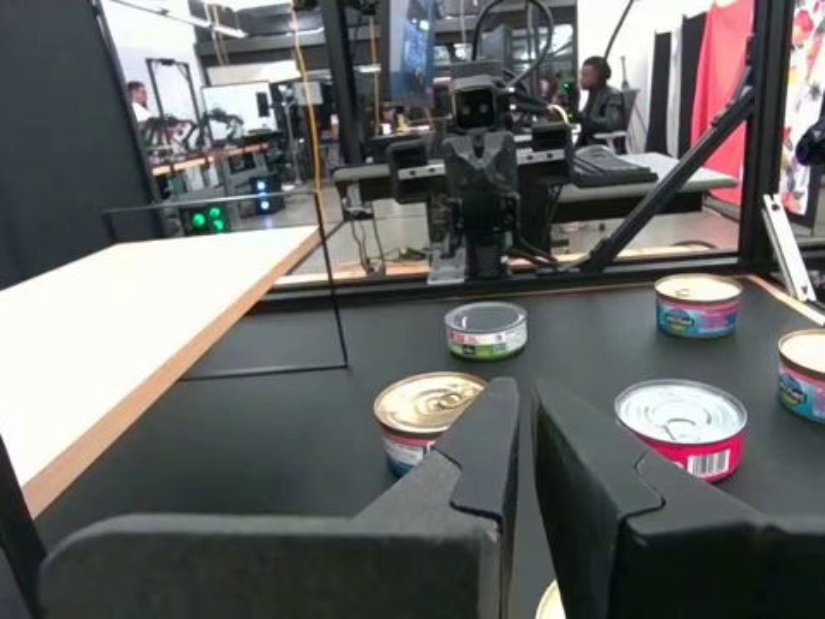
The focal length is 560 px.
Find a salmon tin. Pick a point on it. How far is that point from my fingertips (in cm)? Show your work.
Where the fingertips would meet: pixel (520, 413), depth: about 11.0 cm
Salmon tin: pixel (695, 298), depth: about 58.5 cm
Ahead = object depth - fingertip depth = 58.5 - 11.0 = 47.5 cm
Right of the fingertips: about 22.8 cm
Down from the fingertips: about -3.8 cm
Total distance = sqrt(ahead^2 + right^2 + down^2) = sqrt(47.5^2 + 22.8^2 + (-3.8)^2) = 52.8 cm
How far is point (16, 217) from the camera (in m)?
1.578
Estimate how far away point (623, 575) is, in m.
0.060
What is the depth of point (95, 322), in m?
0.320
